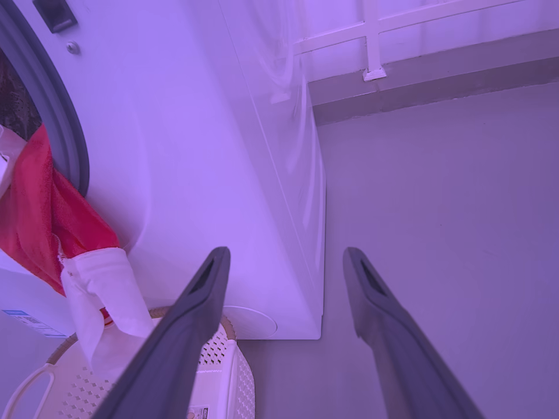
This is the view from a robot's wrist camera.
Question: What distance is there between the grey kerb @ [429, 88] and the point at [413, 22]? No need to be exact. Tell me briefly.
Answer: Straight line: 233 millimeters.

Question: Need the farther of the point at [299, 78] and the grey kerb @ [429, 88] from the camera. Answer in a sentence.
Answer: The grey kerb @ [429, 88] is deeper.

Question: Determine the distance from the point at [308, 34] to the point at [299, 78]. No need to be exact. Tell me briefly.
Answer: Just about 654 millimeters.

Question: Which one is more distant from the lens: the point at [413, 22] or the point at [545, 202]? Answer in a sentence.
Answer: The point at [413, 22] is the farther one.

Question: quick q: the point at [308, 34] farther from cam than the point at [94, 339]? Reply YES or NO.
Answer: YES

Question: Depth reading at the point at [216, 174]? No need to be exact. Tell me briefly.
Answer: Around 237 millimeters.

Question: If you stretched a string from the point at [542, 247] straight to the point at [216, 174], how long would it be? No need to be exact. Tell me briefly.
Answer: Close to 548 millimeters.

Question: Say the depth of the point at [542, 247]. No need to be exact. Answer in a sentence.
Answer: The depth is 465 millimeters.

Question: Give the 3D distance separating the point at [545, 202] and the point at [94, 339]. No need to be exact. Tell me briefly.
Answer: Roughly 742 millimeters in a straight line.

